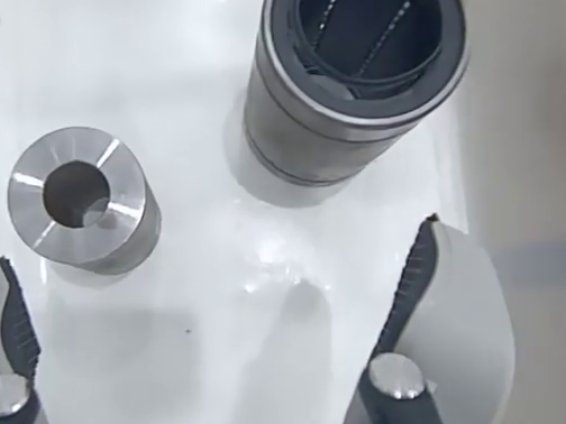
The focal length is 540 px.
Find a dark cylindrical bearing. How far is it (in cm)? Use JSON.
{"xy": [359, 54], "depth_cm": 15.0}
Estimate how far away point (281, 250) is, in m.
0.195
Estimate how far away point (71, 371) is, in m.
0.191
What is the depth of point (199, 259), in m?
0.195
